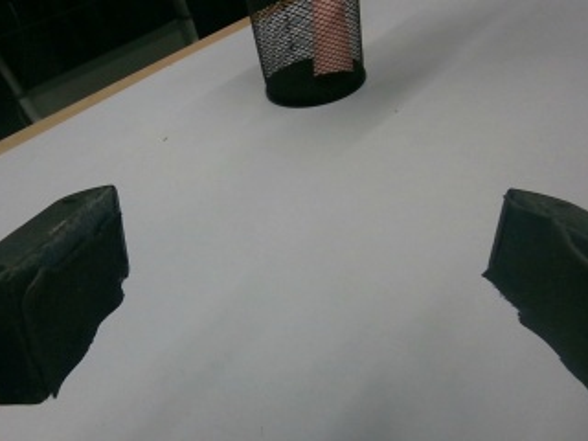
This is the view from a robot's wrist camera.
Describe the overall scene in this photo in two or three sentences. A robot gripper's two dark, worn fingers reach in from the left and right over a pale tabletop. Near the top edge stands a black mesh holder with something pinkish inside, only partly in view. Beyond the table's tan edge, the background is dark.
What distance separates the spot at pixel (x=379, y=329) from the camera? Roughly 15.8 cm
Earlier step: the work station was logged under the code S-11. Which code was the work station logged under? The work station was logged under the code S-11.
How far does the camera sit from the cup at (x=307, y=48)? Roughly 29.4 cm
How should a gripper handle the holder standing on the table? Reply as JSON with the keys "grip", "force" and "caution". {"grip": "close the fingers on opposite sides of the holder", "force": "gentle", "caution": "keep it upright so the contents do not spill"}
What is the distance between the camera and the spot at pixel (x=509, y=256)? Roughly 9.2 cm
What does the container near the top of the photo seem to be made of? Black metal mesh
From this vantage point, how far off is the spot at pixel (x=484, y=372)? Roughly 13.9 cm
